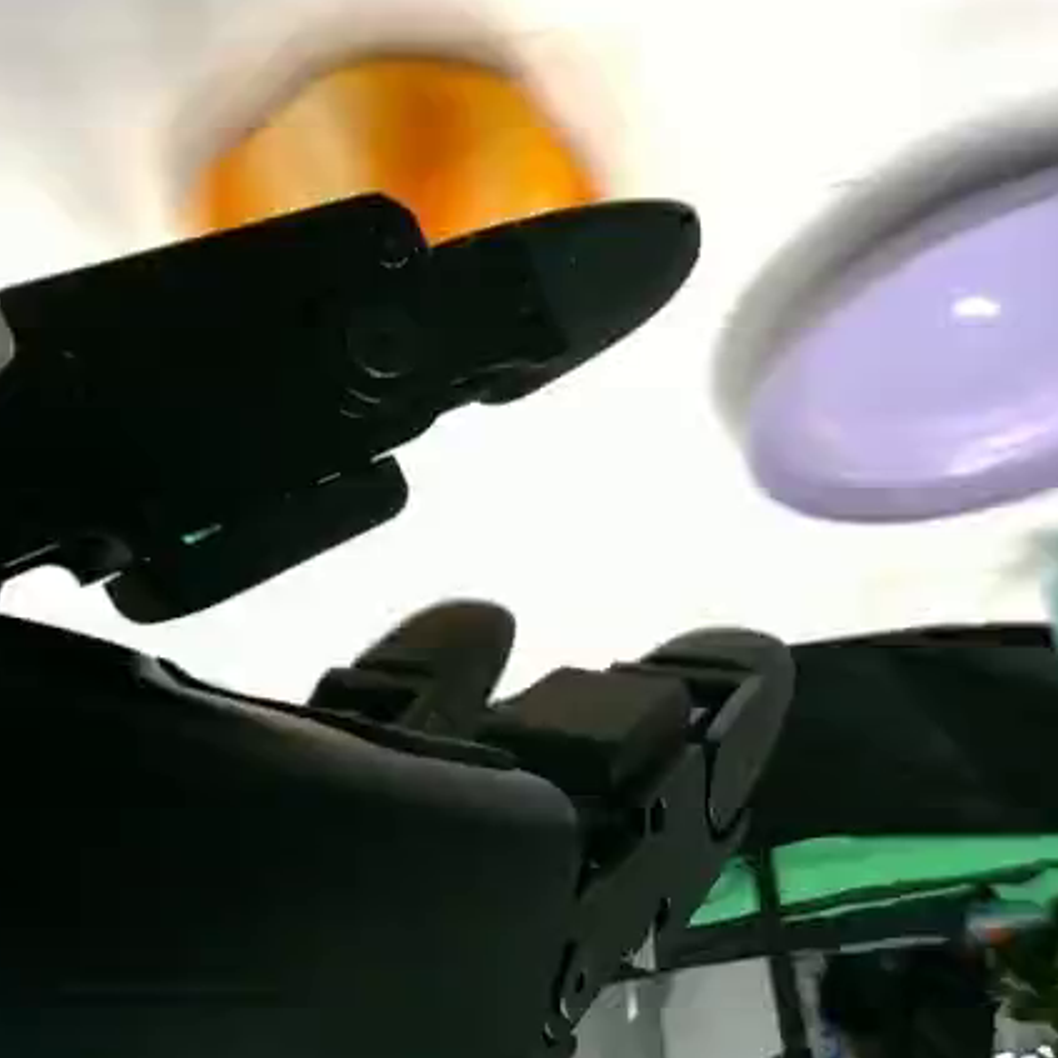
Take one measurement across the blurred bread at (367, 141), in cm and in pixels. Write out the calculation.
Physical size: about 8.2 cm
Edge pixels: (231, 136), (581, 150)
Apparent size = sqrt((581 - 231)^2 + (150 - 136)^2) = 350 px
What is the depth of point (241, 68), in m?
0.206
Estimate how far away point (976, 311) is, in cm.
33.5
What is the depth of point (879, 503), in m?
0.411
